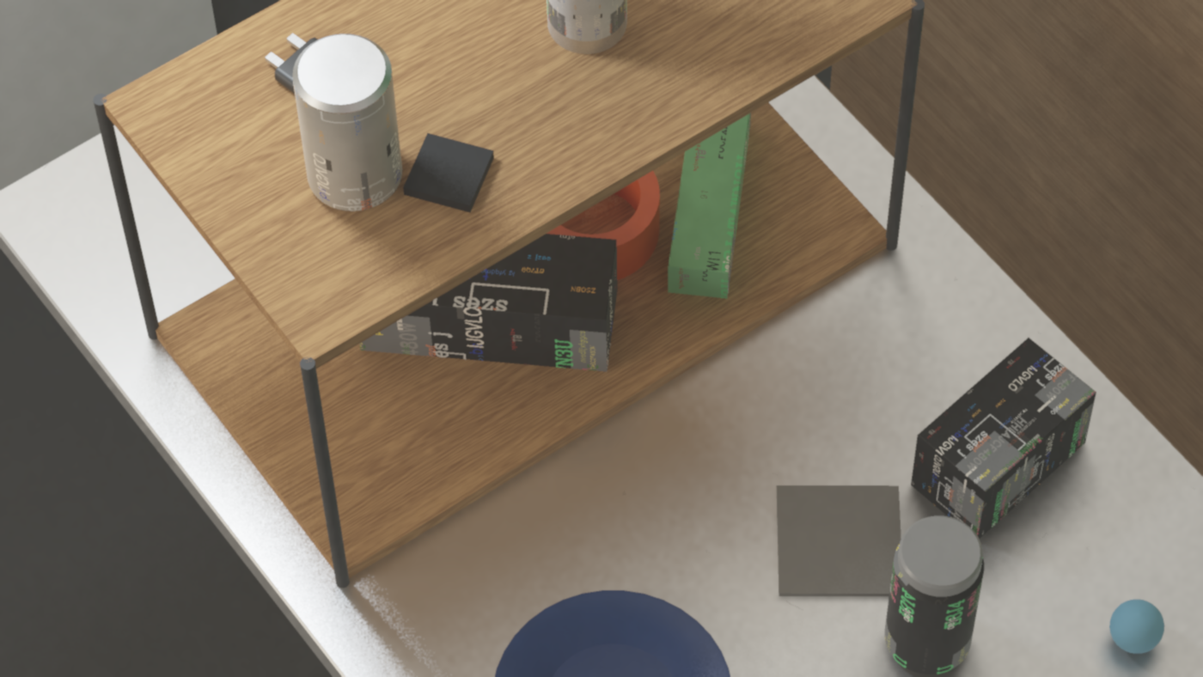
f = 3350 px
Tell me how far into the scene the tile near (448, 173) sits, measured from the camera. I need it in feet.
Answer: I'd estimate 7.6 ft.
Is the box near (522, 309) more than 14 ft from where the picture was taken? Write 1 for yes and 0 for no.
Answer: 0
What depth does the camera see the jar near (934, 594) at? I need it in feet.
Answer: It's about 7.7 ft away.
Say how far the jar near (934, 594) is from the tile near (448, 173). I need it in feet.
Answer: Close to 1.5 ft.
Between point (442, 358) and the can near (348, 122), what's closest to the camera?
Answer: Closer: the can near (348, 122)
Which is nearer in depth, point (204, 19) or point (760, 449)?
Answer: Should be point (760, 449).
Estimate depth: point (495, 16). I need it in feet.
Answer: It's about 7.9 ft away.
